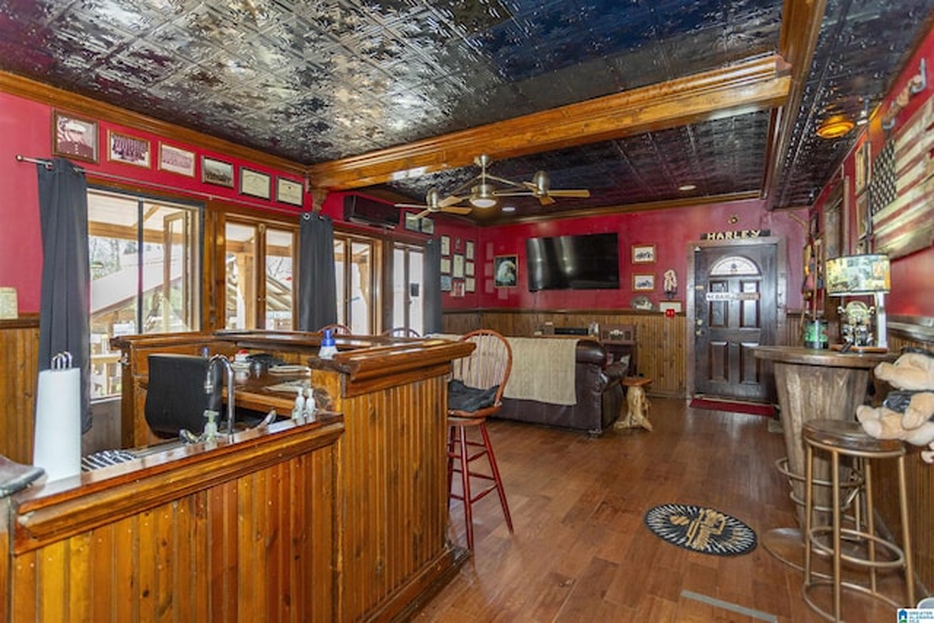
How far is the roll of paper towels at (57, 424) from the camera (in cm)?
98.9
